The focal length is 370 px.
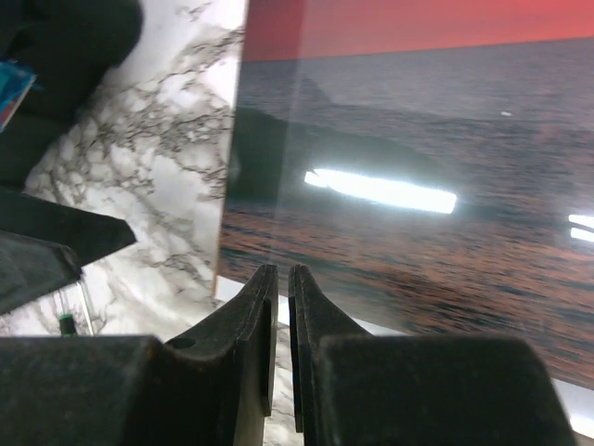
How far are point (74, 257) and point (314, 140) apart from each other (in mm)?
133

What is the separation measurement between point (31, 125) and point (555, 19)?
14.92 inches

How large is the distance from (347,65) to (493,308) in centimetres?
14.0

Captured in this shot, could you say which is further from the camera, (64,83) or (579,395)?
(64,83)

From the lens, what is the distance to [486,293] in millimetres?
158

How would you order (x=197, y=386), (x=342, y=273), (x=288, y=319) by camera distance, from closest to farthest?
1. (x=197, y=386)
2. (x=342, y=273)
3. (x=288, y=319)

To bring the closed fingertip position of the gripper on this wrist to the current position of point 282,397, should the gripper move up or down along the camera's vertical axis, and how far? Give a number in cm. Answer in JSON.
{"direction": "down", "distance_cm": 8.5}

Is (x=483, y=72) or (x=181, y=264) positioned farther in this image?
(x=181, y=264)

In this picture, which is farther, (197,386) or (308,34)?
(308,34)

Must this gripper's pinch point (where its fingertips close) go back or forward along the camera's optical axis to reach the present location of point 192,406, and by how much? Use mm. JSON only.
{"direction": "back", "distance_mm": 101}

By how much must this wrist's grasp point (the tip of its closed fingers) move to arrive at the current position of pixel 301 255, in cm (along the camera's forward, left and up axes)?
(6.1, -0.7, 0.2)

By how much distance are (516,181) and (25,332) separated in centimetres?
49.4

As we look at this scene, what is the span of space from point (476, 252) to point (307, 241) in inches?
3.46

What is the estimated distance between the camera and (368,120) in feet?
0.612

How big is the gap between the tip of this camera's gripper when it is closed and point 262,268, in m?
0.016

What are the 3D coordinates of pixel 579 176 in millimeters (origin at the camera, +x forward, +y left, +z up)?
(140, -109, 19)

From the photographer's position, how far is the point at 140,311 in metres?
0.294

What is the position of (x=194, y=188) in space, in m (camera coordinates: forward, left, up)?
(0.258, 0.075, 0.026)

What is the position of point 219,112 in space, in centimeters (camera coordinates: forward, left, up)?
(24.4, 5.4, 7.5)

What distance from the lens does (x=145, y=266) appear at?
11.41 inches

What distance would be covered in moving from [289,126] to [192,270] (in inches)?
4.87

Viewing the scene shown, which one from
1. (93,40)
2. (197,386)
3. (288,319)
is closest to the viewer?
(197,386)

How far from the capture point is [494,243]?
156 millimetres

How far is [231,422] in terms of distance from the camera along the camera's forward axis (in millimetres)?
64

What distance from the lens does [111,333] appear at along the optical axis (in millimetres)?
316

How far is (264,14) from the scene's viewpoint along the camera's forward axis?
8.77 inches

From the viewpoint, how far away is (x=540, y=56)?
0.147m
